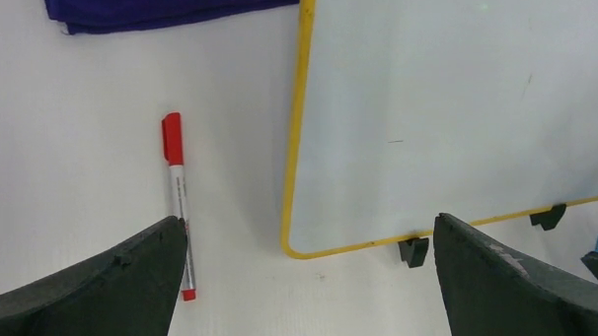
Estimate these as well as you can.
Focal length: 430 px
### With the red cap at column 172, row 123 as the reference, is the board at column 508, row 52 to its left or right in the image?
right

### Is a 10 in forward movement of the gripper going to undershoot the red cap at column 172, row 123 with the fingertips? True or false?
False.

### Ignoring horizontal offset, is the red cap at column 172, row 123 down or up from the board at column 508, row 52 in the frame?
down

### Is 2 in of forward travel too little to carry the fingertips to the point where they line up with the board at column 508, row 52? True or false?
True.

